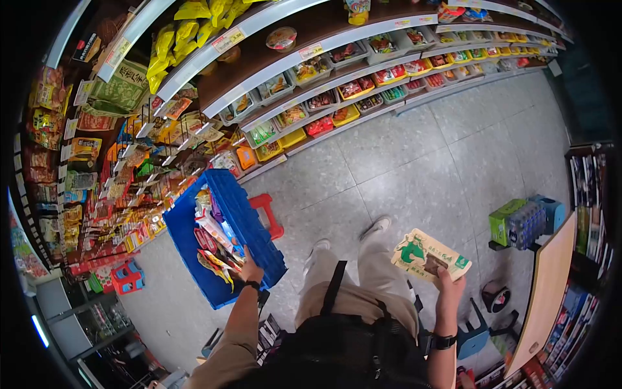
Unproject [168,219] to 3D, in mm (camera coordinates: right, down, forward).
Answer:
(-785, 109, 859)

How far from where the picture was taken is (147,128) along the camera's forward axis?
48.1 centimetres

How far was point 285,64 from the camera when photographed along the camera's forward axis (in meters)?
0.50

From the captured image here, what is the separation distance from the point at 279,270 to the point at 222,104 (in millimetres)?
741

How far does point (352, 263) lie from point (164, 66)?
5.217ft

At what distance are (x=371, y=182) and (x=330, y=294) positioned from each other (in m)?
1.05

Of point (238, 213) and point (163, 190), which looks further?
point (163, 190)

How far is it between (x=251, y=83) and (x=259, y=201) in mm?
1111

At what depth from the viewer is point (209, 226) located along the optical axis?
774mm

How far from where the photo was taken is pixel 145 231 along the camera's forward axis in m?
1.66

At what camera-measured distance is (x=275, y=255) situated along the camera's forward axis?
0.95m

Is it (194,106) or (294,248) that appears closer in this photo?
(194,106)

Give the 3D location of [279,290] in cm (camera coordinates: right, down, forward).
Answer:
(-32.0, 82.3, 165.0)

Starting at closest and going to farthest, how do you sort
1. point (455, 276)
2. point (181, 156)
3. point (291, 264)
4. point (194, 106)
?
point (455, 276), point (194, 106), point (181, 156), point (291, 264)

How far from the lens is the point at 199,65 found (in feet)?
1.10

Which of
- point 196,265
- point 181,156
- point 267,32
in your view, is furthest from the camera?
point 181,156

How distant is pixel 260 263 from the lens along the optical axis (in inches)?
32.40

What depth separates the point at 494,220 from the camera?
1.16 m

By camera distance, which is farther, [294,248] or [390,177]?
[294,248]

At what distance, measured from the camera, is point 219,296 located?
2.963ft

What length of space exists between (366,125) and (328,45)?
952 millimetres

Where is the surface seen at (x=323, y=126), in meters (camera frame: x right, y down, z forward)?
(0.050, -0.427, 1.139)

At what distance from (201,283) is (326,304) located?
2.511ft
